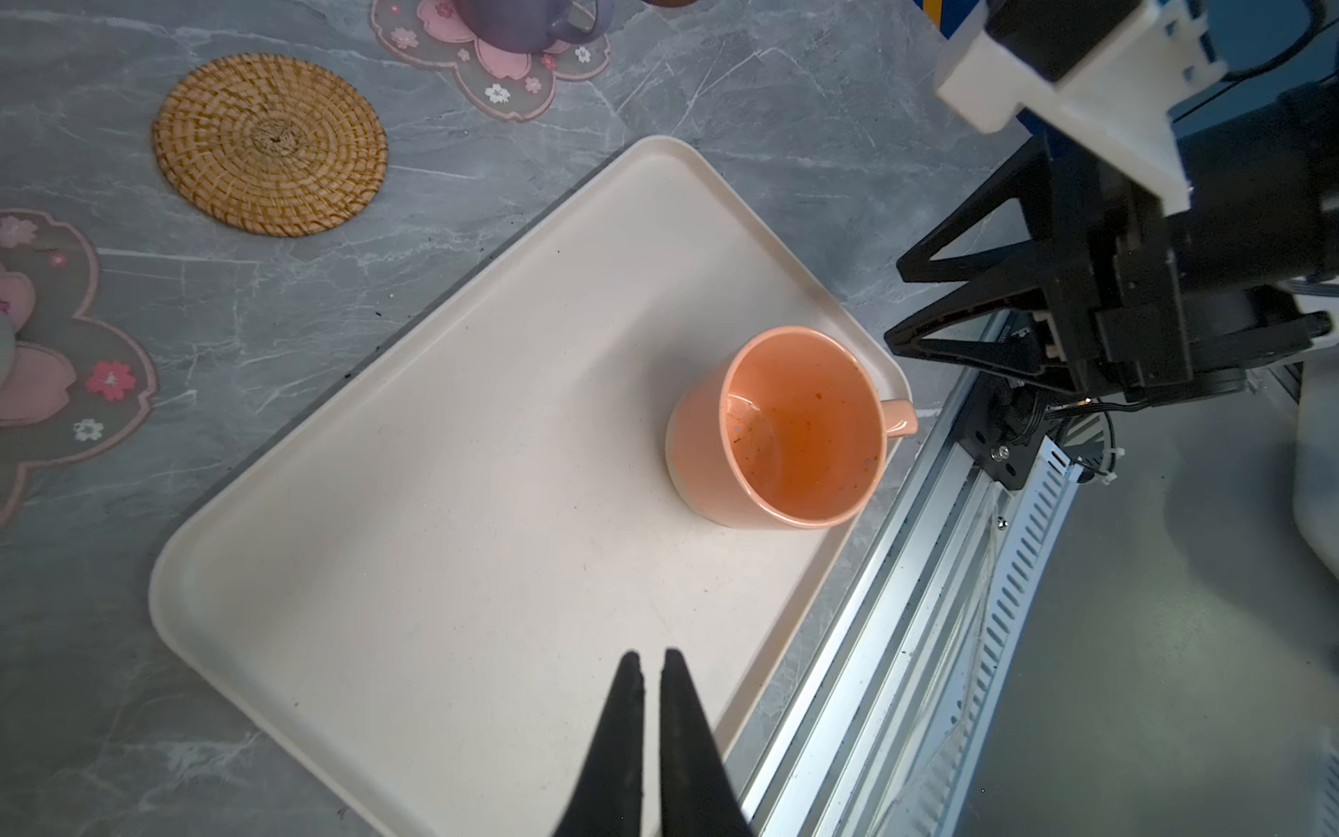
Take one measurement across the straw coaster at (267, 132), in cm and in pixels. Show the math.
Actual size ≈ 10.5 cm
Opposite edges: (227, 223), (316, 66)
Apparent size = √((316 − 227)² + (223 − 66)²) = 180 px
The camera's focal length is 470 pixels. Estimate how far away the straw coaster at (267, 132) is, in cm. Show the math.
Depth = focal length × actual size / apparent size = 470 × 10.5 / 180 = 27.4 cm
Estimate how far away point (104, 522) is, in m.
0.208
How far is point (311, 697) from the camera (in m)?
0.214
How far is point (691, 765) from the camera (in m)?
0.065
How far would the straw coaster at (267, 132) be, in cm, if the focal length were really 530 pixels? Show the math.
Depth = focal length × actual size / apparent size = 530 × 10.5 / 180 = 30.9 cm
